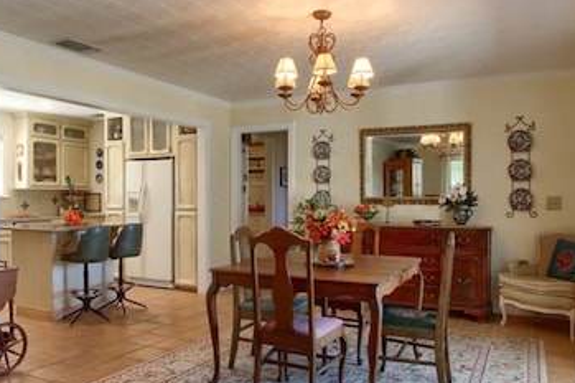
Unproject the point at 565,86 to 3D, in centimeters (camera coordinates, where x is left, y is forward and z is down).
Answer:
(-259, 491, -97)

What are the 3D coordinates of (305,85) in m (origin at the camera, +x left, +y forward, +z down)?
(-0.18, 5.47, -1.12)

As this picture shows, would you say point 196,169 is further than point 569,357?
Yes

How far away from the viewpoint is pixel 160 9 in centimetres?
320

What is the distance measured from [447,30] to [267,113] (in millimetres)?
2850

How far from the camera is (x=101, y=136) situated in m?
7.60

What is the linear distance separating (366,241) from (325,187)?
48.7 inches

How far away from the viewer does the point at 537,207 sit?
501cm

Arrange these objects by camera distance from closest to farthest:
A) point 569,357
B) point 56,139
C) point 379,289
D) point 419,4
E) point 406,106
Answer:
point 379,289, point 419,4, point 569,357, point 406,106, point 56,139

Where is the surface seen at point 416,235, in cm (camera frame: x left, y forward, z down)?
(-125, 502, 43)

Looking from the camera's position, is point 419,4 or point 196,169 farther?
point 196,169

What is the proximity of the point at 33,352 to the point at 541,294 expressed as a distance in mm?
4124

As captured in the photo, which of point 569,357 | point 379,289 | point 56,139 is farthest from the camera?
point 56,139

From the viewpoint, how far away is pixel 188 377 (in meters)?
3.21

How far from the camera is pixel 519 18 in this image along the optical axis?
347 cm

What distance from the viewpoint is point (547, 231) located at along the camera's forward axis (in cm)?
496

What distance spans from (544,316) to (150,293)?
433 centimetres

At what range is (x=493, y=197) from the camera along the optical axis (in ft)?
16.9

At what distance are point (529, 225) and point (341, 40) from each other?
2.70 meters

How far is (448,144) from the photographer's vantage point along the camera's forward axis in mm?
5330

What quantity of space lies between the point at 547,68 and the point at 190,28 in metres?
3.33

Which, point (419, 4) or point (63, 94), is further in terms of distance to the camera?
point (63, 94)

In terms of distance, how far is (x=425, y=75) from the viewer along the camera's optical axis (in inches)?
197
